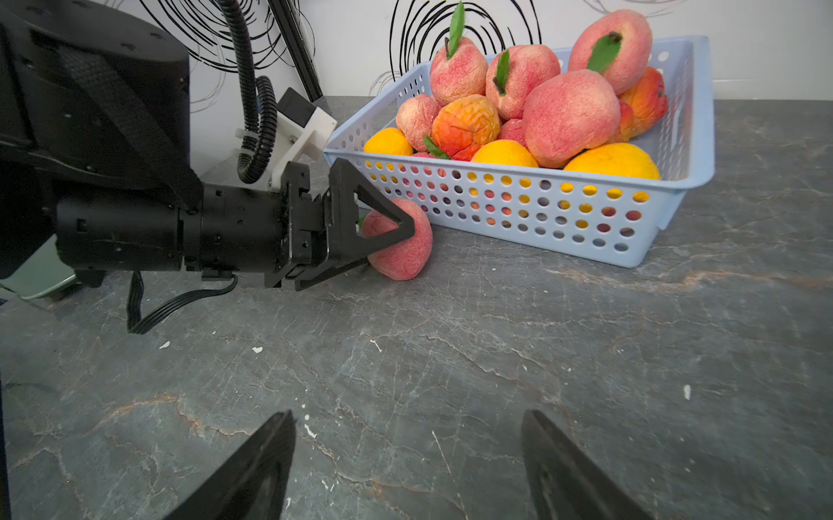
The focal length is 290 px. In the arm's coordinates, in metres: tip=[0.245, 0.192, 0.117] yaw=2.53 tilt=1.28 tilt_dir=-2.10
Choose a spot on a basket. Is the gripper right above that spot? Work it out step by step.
Basket: pixel (597, 217)
Where the gripper would land: (456, 494)
Error right in the picture ≈ 0.127 m
Error up in the picture ≈ 0.143 m
Picture right, in the arm's axes = (cos(yaw), sin(yaw)) = (cos(2.53), sin(2.53)) = (-0.819, 0.574)
Picture up, in the arm's axes = (-sin(yaw), cos(yaw)) = (-0.574, -0.819)
Move = error right * picture right + error up * picture up = 0.127 * (-0.819, 0.574) + 0.143 * (-0.574, -0.819) = (-0.186, -0.044) m
Goal = tip + move = (0.245, 0.192) + (-0.186, -0.044) = (0.059, 0.148) m
Length of the move = sqrt((-0.186)^2 + (-0.044)^2) = 0.191 m
Lined up (within 0.02 m)? 0.191 >= 0.02, so no
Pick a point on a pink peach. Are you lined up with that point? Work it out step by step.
Pink peach: pixel (571, 111)
Where the gripper would land: (456, 494)
Error right in the picture ≈ 0.127 m
Error up in the picture ≈ 0.206 m
Picture right, in the arm's axes = (cos(yaw), sin(yaw)) = (cos(2.53), sin(2.53)) = (-0.819, 0.574)
Picture up, in the arm's axes = (-sin(yaw), cos(yaw)) = (-0.574, -0.819)
Move = error right * picture right + error up * picture up = 0.127 * (-0.819, 0.574) + 0.206 * (-0.574, -0.819) = (-0.222, -0.096) m
Goal = tip + move = (0.245, 0.192) + (-0.222, -0.096) = (0.023, 0.096) m
Length of the move = sqrt((-0.222)^2 + (-0.096)^2) = 0.242 m
Lined up (within 0.02 m)? 0.242 >= 0.02, so no
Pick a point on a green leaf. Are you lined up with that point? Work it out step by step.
Green leaf: pixel (605, 49)
Where the gripper would land: (456, 494)
Error right in the picture ≈ 0.179 m
Error up in the picture ≈ 0.271 m
Picture right, in the arm's axes = (cos(yaw), sin(yaw)) = (cos(2.53), sin(2.53)) = (-0.819, 0.574)
Picture up, in the arm's axes = (-sin(yaw), cos(yaw)) = (-0.574, -0.819)
Move = error right * picture right + error up * picture up = 0.179 * (-0.819, 0.574) + 0.271 * (-0.574, -0.819) = (-0.302, -0.119) m
Goal = tip + move = (0.245, 0.192) + (-0.302, -0.119) = (-0.057, 0.073) m
Length of the move = sqrt((-0.302)^2 + (-0.119)^2) = 0.325 m
Lined up (within 0.02 m)? 0.325 >= 0.02, so no
